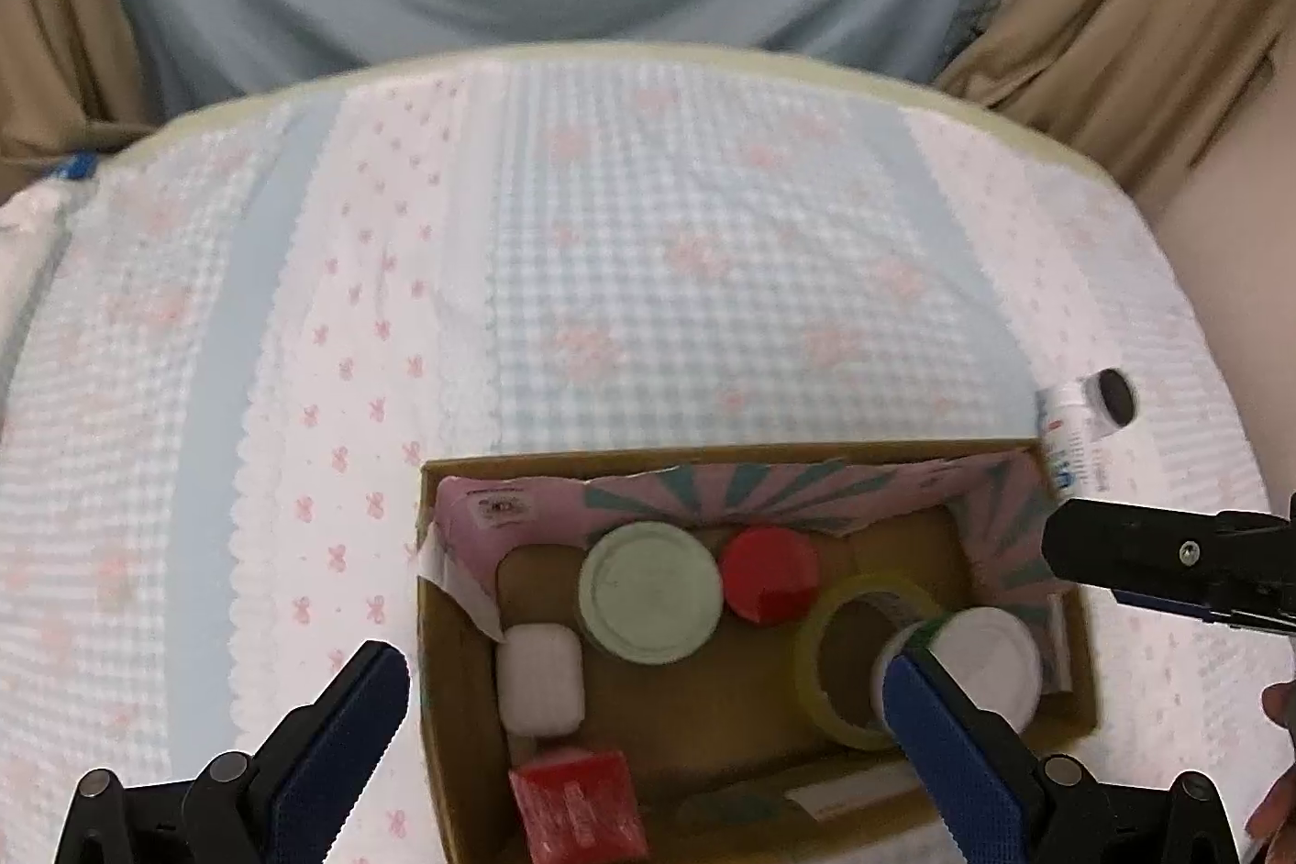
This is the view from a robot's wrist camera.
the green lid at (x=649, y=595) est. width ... 7.1 centimetres
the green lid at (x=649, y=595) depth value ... 26.9 centimetres
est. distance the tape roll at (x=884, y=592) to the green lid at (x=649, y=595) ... 13.2 centimetres
